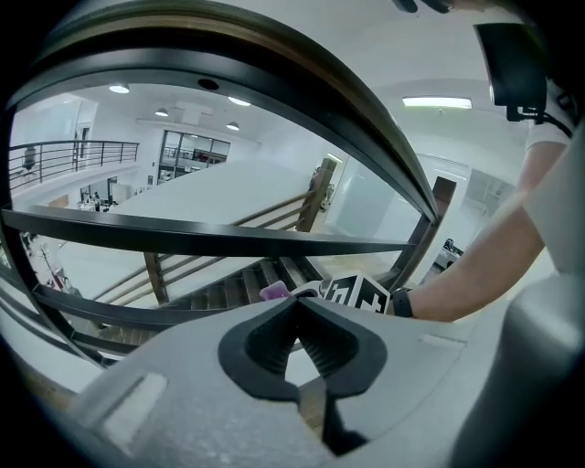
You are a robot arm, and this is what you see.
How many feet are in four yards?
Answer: 12 feet
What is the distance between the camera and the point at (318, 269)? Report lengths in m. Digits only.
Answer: 1.6
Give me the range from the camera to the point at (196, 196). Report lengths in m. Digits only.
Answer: 1.3
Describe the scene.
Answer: A fisheye view from a gripper looks through a dark railing in a bright, white-walled indoor space with a staircase. A person's arm with a black wristband reaches in from the right, near a black and white patterned object. Across the open space there is another railed upper level, with ceiling lights overhead.
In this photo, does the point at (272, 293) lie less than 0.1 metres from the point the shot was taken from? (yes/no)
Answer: no
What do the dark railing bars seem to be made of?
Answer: They look like they are made of painted metal.
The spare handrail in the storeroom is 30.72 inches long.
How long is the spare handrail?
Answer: The spare handrail is 30.72 inches long.
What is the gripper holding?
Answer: Nothing that can be clearly seen
